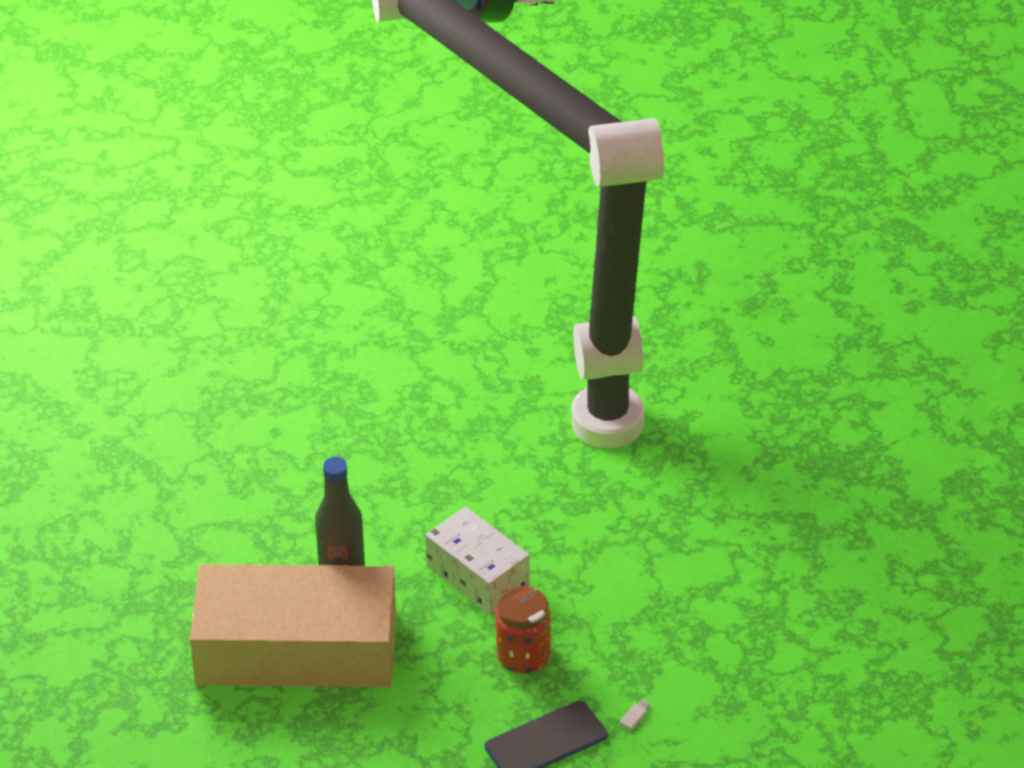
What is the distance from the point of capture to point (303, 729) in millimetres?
4413

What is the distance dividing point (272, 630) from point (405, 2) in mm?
836

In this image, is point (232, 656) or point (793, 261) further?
point (793, 261)

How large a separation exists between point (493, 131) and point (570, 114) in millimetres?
868

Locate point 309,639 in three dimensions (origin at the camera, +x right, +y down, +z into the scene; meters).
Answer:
(-0.249, 0.315, 4.405)

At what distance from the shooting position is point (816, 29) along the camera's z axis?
212.17 inches

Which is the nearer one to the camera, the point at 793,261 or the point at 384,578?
the point at 384,578

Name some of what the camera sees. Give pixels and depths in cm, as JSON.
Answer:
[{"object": "phone", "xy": [547, 738], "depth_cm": 438.7}, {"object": "box", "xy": [294, 625], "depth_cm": 442.2}]

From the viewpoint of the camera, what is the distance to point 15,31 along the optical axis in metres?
5.410

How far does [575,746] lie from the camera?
14.360ft

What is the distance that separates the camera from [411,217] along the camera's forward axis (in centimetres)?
509.4

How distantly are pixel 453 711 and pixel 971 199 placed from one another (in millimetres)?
1198

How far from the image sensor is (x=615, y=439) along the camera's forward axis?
474.1 cm

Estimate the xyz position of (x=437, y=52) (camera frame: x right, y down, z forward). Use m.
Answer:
(-0.112, -0.497, 5.361)

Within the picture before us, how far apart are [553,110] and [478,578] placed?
1.975 feet

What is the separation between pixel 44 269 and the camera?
16.486ft

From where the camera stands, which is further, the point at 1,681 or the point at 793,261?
the point at 793,261

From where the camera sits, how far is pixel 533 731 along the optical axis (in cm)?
439.5
